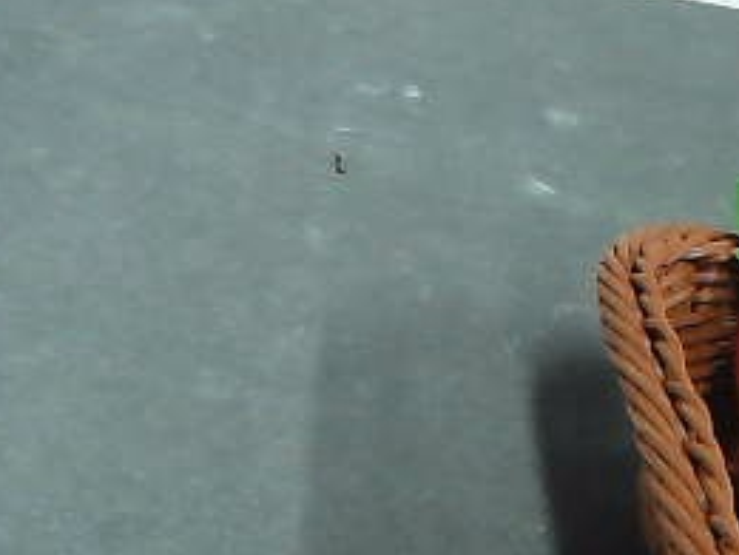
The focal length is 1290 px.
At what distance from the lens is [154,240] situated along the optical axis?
41.2 centimetres

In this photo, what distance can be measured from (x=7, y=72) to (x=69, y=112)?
36 millimetres

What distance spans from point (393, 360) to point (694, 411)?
0.13m

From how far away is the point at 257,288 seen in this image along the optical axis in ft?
1.31

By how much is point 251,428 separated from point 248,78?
0.23 meters

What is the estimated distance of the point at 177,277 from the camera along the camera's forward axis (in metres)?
0.40

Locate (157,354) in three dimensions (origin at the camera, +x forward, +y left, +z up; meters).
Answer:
(0.361, 0.060, -0.022)

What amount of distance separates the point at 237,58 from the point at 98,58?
6.2 cm

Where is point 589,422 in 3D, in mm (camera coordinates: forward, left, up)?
(376, -64, -42)

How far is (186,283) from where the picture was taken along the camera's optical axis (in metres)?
0.39

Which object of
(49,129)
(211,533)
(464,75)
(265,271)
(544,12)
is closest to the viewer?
(211,533)

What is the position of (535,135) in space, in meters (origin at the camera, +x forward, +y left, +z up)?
(0.547, -0.070, 0.060)

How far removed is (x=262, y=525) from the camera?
0.31 m

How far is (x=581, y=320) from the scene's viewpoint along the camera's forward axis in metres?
0.42

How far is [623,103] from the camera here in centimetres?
59.8

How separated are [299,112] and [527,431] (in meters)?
0.20

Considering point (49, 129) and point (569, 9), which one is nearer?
point (49, 129)

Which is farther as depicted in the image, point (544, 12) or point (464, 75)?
point (544, 12)

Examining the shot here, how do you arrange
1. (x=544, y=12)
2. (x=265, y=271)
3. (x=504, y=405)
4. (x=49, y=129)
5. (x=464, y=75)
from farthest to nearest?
(x=544, y=12) → (x=464, y=75) → (x=49, y=129) → (x=265, y=271) → (x=504, y=405)

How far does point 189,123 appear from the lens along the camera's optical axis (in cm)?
48.8

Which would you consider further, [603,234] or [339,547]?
[603,234]

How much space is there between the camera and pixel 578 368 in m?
0.40
